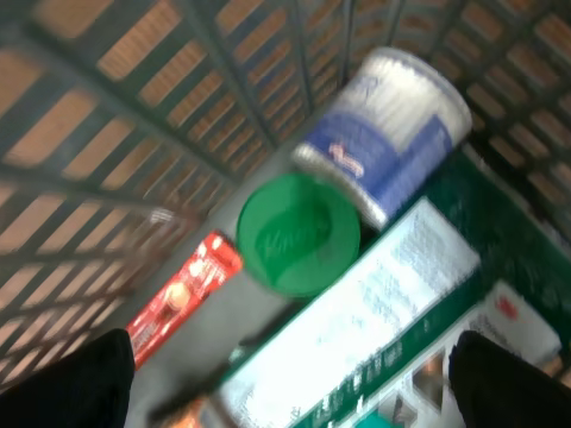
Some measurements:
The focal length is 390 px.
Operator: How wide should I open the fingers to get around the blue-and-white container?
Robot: 3.2 inches
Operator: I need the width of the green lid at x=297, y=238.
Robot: 2.5 inches
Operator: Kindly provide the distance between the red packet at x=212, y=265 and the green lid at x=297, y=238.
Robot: 4.0 inches
